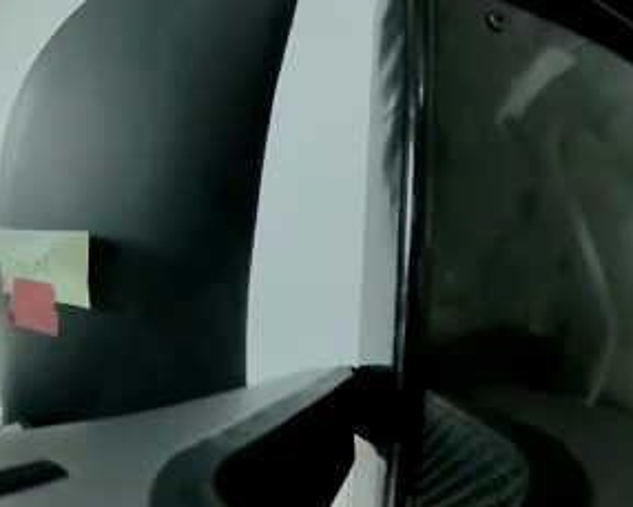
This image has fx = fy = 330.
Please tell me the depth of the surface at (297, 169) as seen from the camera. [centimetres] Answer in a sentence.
From the lens, the surface at (297, 169) is about 88.0 centimetres away.

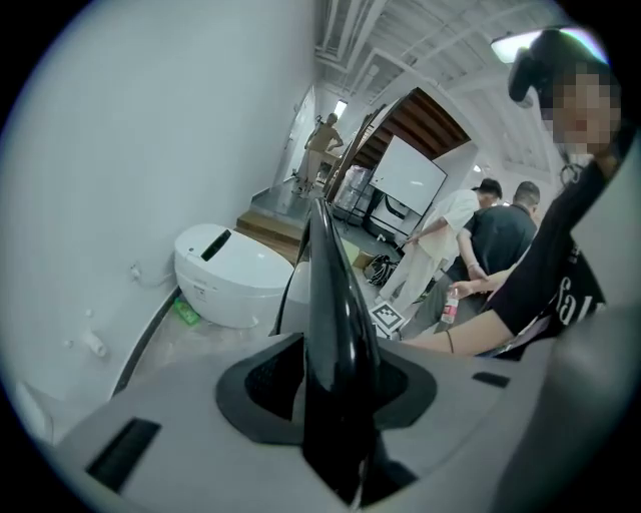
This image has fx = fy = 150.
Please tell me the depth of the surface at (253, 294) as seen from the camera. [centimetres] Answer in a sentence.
From the lens, the surface at (253, 294) is about 68.6 centimetres away.

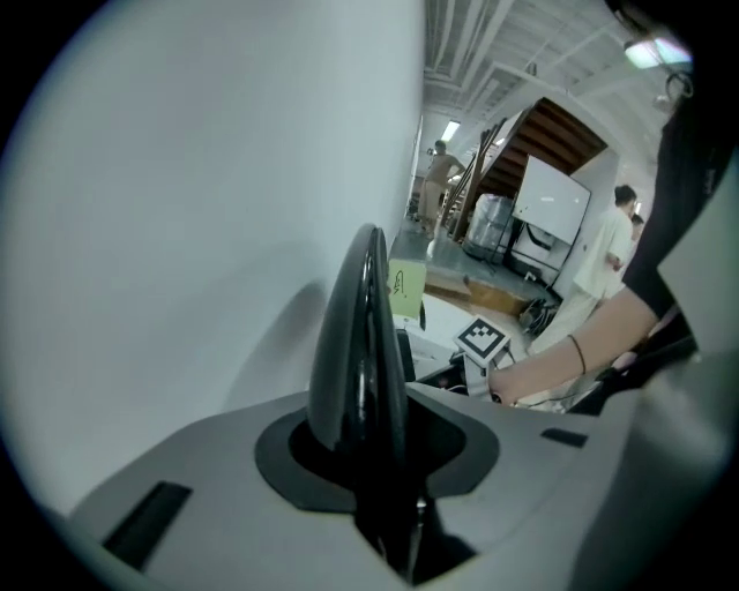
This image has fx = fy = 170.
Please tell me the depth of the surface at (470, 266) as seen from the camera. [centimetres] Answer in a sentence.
From the lens, the surface at (470, 266) is about 224.4 centimetres away.

